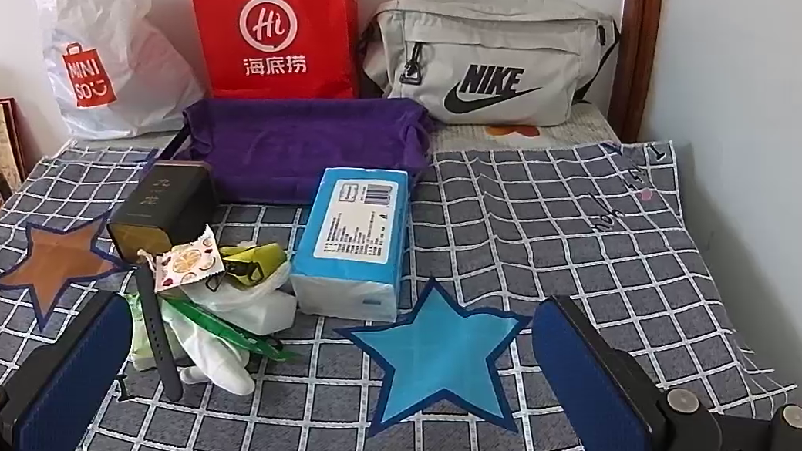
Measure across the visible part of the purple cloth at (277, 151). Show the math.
Actual size ~ 33.4 cm
Edge pixels: (186, 151), (428, 151)
Size in the image = 428 - 186 = 242 px
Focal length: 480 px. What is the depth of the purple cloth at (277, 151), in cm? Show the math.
Distance from the camera = focal length * actual size / size in the image = 480 * 33.4 / 242 = 66.2 cm
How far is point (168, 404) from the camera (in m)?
0.344
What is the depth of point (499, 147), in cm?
63.6
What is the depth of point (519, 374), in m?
0.340
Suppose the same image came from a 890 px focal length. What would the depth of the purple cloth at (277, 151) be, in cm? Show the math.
Distance from the camera = focal length * actual size / size in the image = 890 * 33.4 / 242 = 122.8 cm
